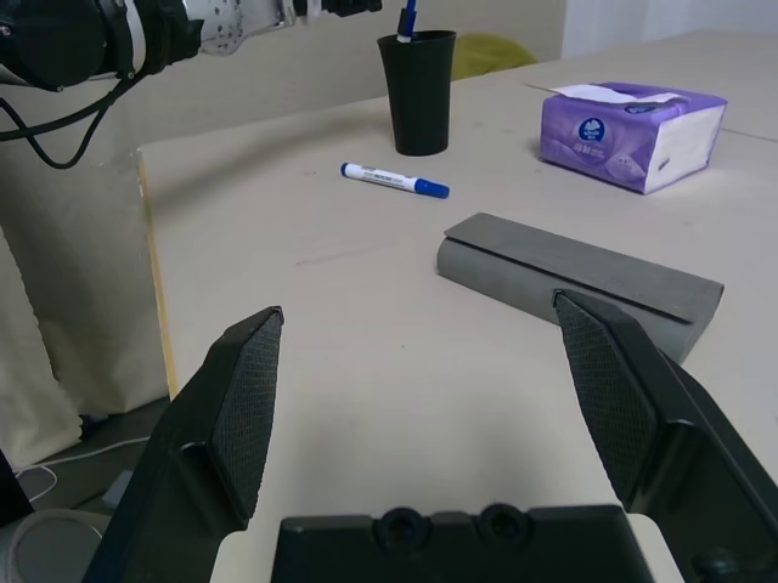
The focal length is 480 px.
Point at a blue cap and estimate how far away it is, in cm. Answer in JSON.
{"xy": [430, 188], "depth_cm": 43.7}
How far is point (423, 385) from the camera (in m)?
0.250
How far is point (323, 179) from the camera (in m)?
0.499
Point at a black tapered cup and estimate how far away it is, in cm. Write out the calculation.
Location: (417, 66)
Edges: (389, 92), (450, 92)
Span in the image = 450 - 389 = 61 px
Physical span ~ 6.4 cm
Depth = focal length * physical span / span in the image = 480 * 6.4 / 61 = 50.4 cm
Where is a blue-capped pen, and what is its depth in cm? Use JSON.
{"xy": [353, 170], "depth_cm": 48.7}
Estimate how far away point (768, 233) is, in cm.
33.6
